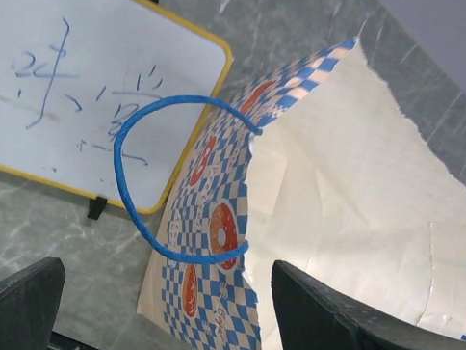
sideways offset of the bag seen at (327, 200) from fingertips	right by 18 centimeters
